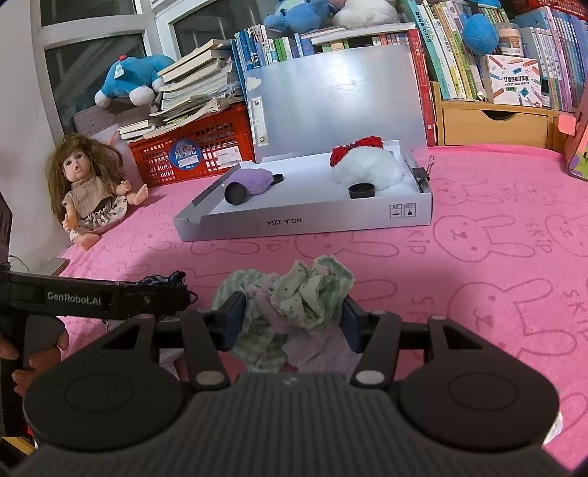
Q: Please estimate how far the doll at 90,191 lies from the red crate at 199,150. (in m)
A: Approximately 0.266 metres
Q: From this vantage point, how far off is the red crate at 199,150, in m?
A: Approximately 0.587 metres
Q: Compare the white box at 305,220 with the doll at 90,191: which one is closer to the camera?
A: The white box
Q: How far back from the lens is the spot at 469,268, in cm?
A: Approximately 18.7 centimetres
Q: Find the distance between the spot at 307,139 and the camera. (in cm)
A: Approximately 47.1 centimetres
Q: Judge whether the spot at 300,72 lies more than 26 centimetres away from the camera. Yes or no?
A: Yes
